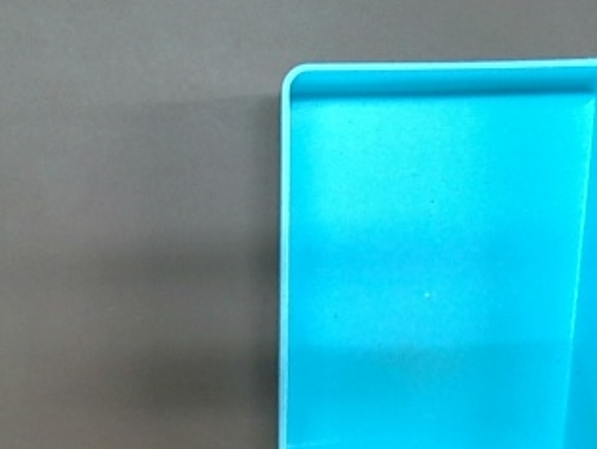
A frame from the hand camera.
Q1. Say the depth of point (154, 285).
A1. 53.7 centimetres

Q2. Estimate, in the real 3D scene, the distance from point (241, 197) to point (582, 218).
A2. 24.6 centimetres

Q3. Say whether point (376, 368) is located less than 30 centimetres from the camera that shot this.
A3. no

